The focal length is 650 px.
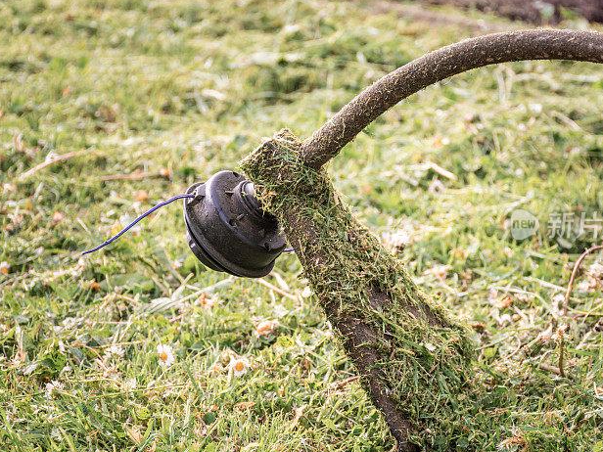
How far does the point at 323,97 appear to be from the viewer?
429 cm

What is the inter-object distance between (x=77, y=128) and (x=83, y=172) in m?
0.57

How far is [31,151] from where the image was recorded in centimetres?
357

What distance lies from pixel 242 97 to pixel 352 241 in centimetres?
264

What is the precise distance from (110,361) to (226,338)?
1.35ft

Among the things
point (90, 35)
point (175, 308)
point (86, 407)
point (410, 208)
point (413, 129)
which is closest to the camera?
point (86, 407)

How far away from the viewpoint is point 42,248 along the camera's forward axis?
293 cm

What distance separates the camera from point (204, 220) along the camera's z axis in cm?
195

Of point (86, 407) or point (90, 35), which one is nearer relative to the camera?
point (86, 407)

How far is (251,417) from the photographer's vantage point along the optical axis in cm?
209

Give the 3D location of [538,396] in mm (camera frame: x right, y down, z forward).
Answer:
(781, 563, 2113)

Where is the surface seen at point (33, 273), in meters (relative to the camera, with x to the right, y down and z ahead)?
(-1.11, 0.20, 2.77)

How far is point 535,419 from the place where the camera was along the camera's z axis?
1985 mm

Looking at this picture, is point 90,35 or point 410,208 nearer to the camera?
point 410,208

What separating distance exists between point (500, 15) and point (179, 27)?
2.73 metres

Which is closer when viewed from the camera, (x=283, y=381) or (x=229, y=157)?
(x=283, y=381)

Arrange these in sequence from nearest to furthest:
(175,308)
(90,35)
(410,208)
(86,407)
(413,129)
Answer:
(86,407)
(175,308)
(410,208)
(413,129)
(90,35)

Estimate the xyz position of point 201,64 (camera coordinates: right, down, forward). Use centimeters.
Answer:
(-74, -119, 484)

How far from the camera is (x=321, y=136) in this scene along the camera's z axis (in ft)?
6.15

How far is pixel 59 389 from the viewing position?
2.16m

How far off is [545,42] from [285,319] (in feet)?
4.64

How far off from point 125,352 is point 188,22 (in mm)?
3876

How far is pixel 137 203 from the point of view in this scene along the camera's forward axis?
3.26 metres
